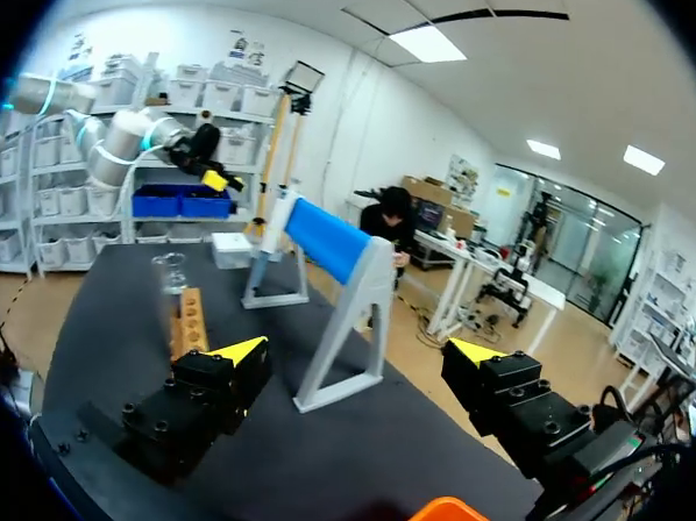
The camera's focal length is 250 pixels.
Distance (the spot at (320, 108), the spot at (311, 69)) (metres):
0.95
Distance (the spot at (438, 389), the spot at (317, 186)) (metres):
2.35
Distance (the spot at (352, 125), the spot at (480, 113)) (metres):
2.20
the spot at (352, 125) camera range (metres):
2.61
camera range to the spot at (275, 315) (metres):
0.53
